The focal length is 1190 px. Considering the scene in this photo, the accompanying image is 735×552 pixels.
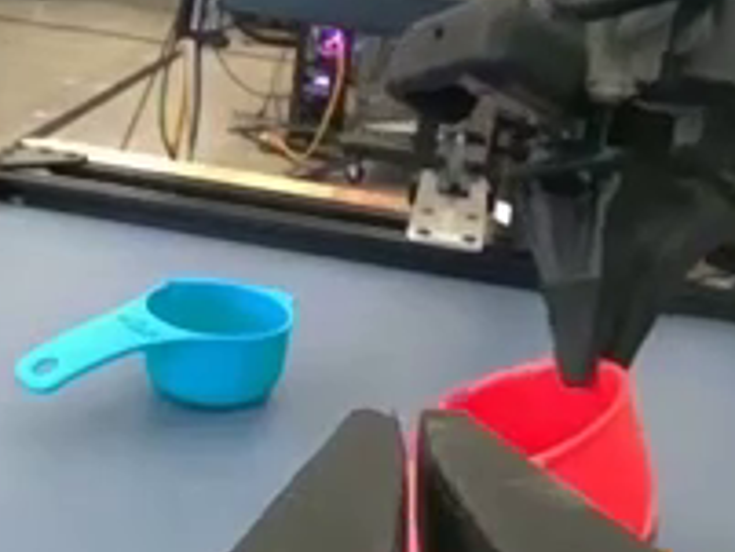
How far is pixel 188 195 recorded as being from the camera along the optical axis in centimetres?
86.3

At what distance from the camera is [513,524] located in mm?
82

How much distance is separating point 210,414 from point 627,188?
236 mm

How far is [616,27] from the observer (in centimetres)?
40.4

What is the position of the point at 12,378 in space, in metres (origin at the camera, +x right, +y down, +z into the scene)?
(-0.168, 0.048, 0.550)

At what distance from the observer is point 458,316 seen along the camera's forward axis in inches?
28.60

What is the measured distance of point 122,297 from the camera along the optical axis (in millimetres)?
675

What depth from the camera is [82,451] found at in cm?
49.1

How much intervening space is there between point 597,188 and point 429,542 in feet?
1.027

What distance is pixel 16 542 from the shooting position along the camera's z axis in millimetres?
414

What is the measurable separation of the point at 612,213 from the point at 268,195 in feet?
1.630

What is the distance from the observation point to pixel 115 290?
0.685m

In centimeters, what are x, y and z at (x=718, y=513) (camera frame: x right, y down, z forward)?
(15.2, 10.4, 53.0)

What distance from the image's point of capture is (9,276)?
678 mm

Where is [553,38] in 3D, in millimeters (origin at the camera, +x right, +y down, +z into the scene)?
(56, -73, 366)
